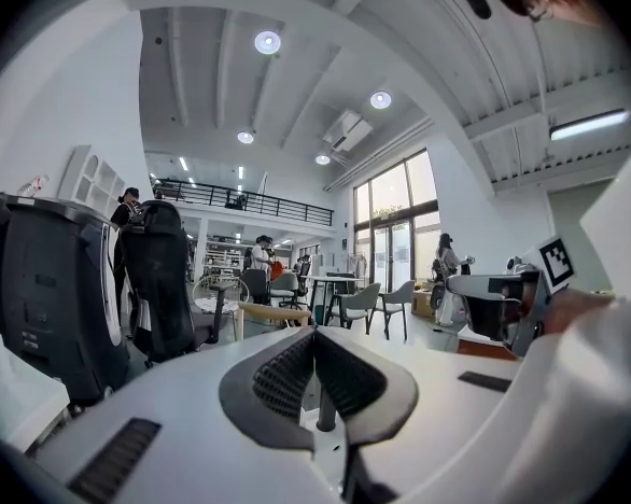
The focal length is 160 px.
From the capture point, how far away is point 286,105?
13.252 ft

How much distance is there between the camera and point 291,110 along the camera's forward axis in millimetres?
4244

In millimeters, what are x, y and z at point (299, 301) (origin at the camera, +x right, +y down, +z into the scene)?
(-314, 999, 3235)

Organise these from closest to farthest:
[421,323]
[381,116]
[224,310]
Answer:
[224,310], [421,323], [381,116]

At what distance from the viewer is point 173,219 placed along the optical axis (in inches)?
24.48

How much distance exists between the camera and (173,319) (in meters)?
0.63

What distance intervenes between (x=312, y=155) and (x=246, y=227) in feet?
13.43

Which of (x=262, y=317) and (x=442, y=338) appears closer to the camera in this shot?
(x=262, y=317)

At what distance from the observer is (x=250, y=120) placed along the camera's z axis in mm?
4458

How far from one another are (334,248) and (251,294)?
16.246ft

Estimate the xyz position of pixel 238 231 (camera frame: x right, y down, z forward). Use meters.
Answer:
(-3.059, -0.826, 6.068)

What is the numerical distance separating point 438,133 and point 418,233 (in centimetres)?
277.8

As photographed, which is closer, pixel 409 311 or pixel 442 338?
pixel 442 338

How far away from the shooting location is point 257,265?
309.3 cm

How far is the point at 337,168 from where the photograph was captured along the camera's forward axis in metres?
6.64

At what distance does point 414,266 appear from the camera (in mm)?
4128

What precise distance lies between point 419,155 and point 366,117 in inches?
79.53

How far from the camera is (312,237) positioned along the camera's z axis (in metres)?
7.32

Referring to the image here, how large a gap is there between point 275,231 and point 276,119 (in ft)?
13.89

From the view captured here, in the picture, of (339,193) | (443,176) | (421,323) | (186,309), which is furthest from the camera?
(339,193)

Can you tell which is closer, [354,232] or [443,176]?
[443,176]

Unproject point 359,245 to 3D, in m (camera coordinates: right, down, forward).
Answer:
(1.666, -0.262, 6.118)

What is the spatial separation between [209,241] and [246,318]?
4.16 m
